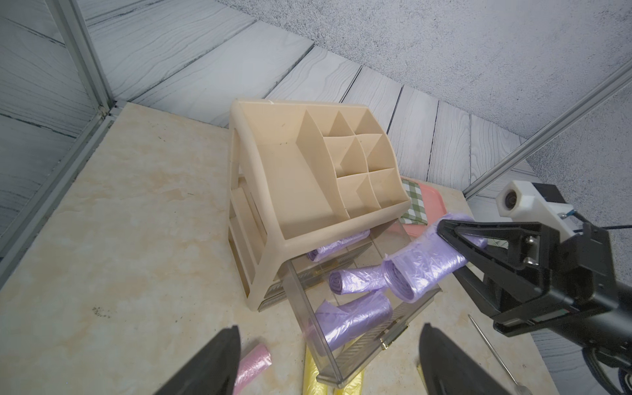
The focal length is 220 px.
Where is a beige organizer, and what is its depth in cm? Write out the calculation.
Pixel: (317, 188)
Edges: (229, 204), (409, 206)
Size in the image = √((409 − 229)² + (206 − 204)²) = 180 px
Actual size ≈ 24.8 cm
Depth = focal length × actual size / size in the image = 220 × 24.8 / 180 = 30.3 cm
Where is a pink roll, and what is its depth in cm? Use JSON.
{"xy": [255, 362], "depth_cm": 33.6}
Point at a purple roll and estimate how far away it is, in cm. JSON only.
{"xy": [415, 268], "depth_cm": 20.1}
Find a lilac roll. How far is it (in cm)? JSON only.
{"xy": [347, 280], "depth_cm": 26.6}
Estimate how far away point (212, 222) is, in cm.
44.7
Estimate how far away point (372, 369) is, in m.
0.42
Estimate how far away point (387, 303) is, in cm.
28.0
